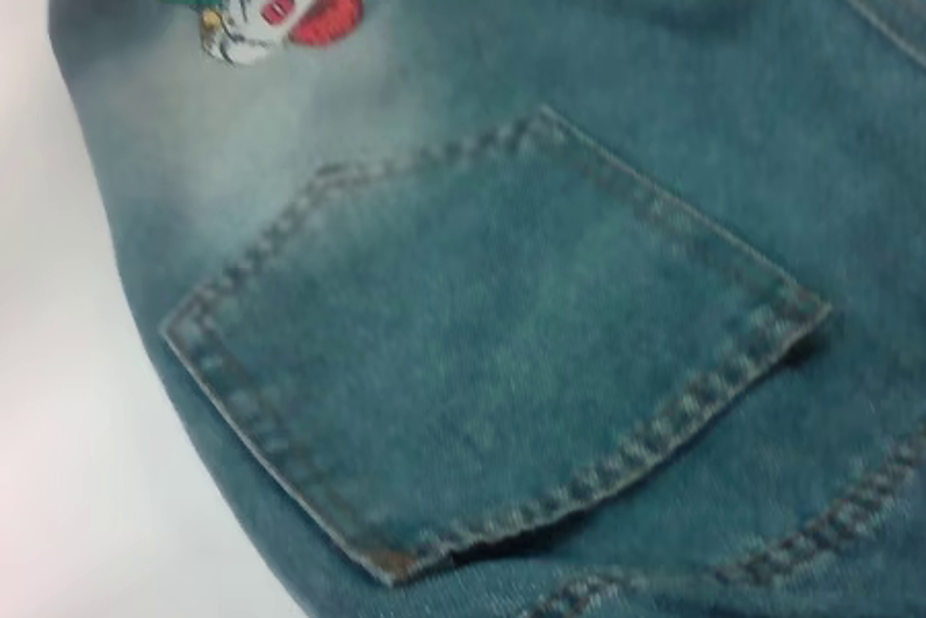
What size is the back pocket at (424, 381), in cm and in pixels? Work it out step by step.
Real span ≈ 11.9 cm
Edge pixels: (298, 499), (645, 177)
Apparent span = √((645 − 298)² + (499 − 177)²) = 473 px
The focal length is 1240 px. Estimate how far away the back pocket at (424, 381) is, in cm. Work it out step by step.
Distance = focal length × real span / apparent span = 1240 × 11.9 / 473 = 31.2 cm
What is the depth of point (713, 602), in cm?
23.8
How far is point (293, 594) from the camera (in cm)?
26.9
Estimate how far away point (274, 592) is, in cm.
29.2
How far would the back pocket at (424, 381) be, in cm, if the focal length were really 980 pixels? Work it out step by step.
Distance = focal length × real span / apparent span = 980 × 11.9 / 473 = 24.7 cm
